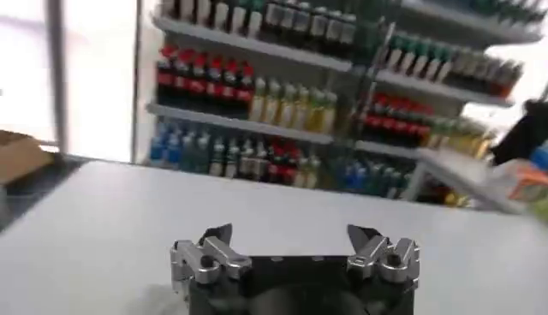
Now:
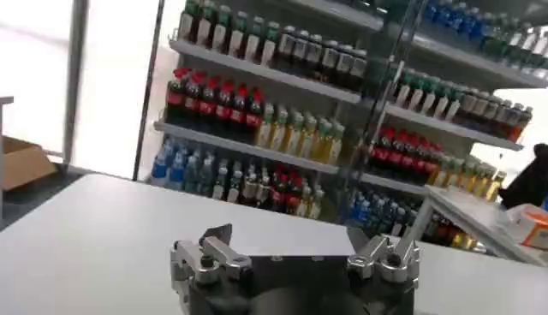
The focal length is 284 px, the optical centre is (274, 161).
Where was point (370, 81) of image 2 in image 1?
[360, 48]
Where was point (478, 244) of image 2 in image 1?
[470, 201]
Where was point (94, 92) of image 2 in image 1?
[80, 77]
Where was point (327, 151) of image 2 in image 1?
[321, 121]
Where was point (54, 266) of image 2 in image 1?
[73, 248]
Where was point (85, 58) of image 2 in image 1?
[65, 42]
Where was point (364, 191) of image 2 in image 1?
[359, 158]
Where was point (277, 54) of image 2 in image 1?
[265, 25]
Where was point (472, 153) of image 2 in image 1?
[463, 114]
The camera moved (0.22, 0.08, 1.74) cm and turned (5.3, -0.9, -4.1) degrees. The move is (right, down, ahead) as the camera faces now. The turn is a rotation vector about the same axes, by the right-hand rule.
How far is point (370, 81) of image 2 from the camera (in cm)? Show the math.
Match in image 1: (360, 48)
Lens distortion: small
Corrected for the turn = (360, 48) rotated by (-5.3, 0.9, 4.1) degrees = (369, 83)
Disparity in y = 83 - 81 = 2 px, too small to triangulate
Estimated depth ≈ 127.5 cm
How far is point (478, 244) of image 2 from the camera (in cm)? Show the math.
Match in image 1: (470, 201)
Lens distortion: small
Corrected for the turn = (470, 201) rotated by (-5.3, 0.9, 4.1) degrees = (476, 243)
Disparity in x = 476 - 478 = -2 px, too small to triangulate
Estimated depth ≈ 164.0 cm
